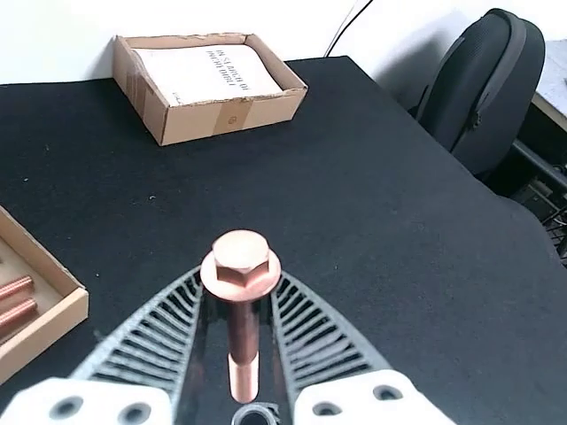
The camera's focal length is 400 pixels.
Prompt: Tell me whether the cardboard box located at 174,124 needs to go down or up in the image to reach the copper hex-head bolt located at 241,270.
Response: down

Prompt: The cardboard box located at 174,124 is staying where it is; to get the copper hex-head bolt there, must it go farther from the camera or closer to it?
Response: farther

